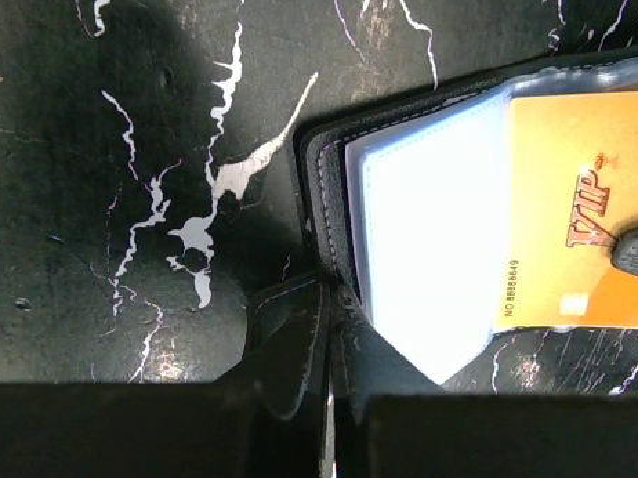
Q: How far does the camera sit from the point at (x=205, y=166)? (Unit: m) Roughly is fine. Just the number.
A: 0.12
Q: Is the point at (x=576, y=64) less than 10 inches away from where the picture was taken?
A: Yes.
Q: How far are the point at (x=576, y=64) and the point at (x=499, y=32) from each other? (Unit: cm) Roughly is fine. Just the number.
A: 3
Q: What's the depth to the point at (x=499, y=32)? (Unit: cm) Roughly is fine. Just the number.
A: 13
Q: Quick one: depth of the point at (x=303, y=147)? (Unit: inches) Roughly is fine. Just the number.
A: 5
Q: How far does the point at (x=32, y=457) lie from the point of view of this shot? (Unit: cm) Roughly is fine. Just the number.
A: 3
